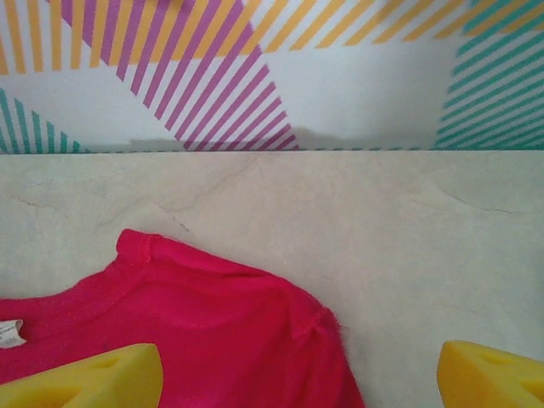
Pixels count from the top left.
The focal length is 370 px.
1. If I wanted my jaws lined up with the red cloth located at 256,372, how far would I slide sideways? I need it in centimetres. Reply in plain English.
The TCP must translate sideways to align with the red cloth located at 256,372, by 2.1 centimetres left.
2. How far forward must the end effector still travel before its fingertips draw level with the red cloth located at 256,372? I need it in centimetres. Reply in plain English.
The forward distance from the fingertips along the tool axis to the red cloth located at 256,372 is 7.3 centimetres.
